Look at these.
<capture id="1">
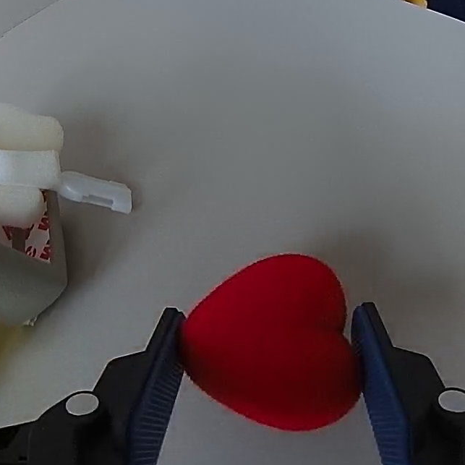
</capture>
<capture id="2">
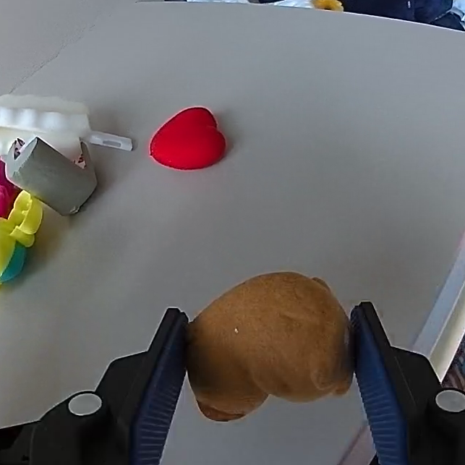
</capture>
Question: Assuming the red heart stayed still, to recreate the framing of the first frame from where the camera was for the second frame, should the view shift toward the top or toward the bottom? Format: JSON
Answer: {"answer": "toward the top"}

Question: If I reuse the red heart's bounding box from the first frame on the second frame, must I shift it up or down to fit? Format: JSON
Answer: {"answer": "up"}

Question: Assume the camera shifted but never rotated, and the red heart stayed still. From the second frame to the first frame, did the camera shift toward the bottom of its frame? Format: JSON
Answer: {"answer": "no"}

